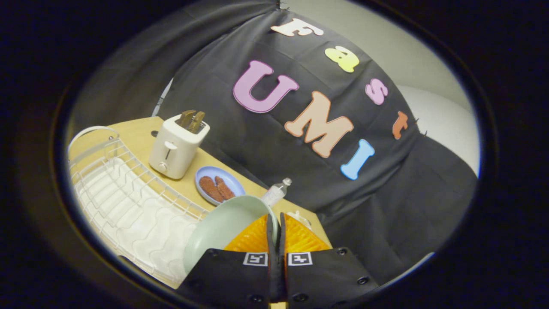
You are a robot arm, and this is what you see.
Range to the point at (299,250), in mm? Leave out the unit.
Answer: 74
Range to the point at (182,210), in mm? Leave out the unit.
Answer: 295
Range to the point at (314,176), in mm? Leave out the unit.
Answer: 877
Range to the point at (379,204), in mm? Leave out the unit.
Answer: 892
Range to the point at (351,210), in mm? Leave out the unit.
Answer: 998
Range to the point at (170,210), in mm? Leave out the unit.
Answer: 264
